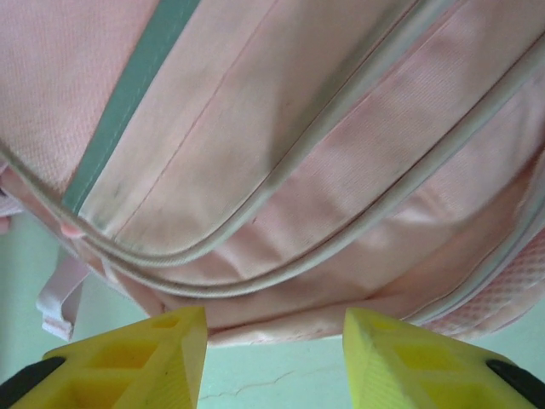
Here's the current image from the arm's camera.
For this image, determine the depth of the surface at (84, 349). In centimetres, please. Leave out the unit. -> 6.7
In the actual world, the surface at (261, 254) is how far from the surface at (76, 333) in centimetres? Leave out the unit. -> 21.2
Please report the distance between the lens and the surface at (261, 254). In centimetres, please. Leave out the unit. -> 13.7
the surface at (165, 325) vs the surface at (481, 253), which is further away -> surface at (481, 253)
How far is it from the surface at (177, 352) over to the surface at (481, 253) in centimetres? Leave out the unit. -> 12.0
does the camera sit more than 30 cm from the surface at (397, 293) -> no
